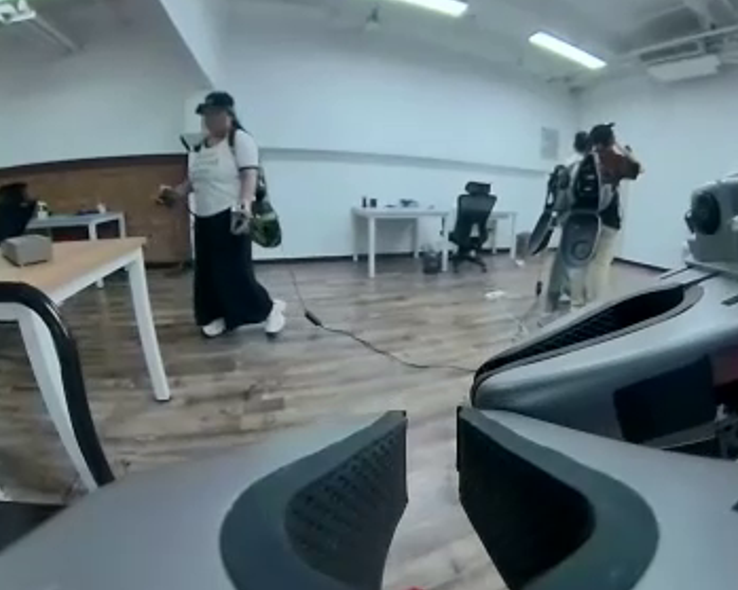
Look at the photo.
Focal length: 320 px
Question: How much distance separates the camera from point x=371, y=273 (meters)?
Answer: I'd estimate 3.728 meters.

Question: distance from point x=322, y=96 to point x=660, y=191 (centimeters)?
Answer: roughly 507.7 centimeters

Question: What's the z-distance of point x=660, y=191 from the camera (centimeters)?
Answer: Its depth is about 342.4 centimeters.

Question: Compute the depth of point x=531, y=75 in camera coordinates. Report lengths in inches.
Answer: I'd say 166.6 inches.

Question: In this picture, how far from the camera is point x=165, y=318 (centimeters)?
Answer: Estimated at 245.0 centimeters.

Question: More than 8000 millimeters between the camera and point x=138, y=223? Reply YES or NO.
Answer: NO.

